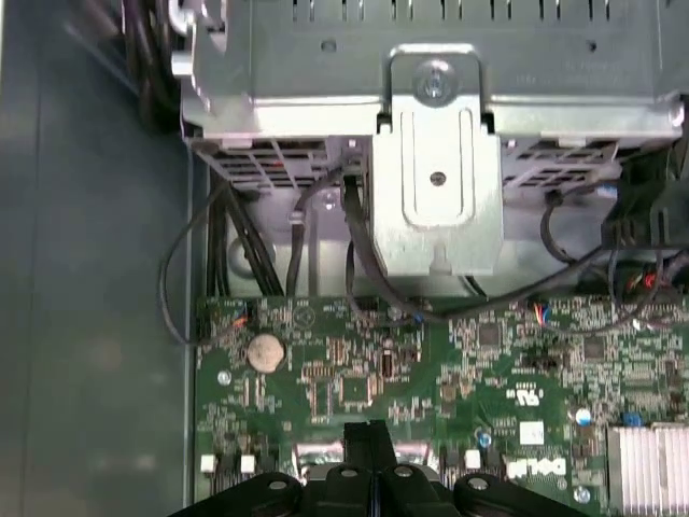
- point (636, 495) camera depth: 22.3 cm.
- point (27, 436) camera distance: 11.9 cm.
- depth of point (48, 434): 12.6 cm.
- shallower of point (531, 127) and point (182, 498): Point (531, 127).
- nearer of point (220, 116) and point (391, 450): Point (391, 450).
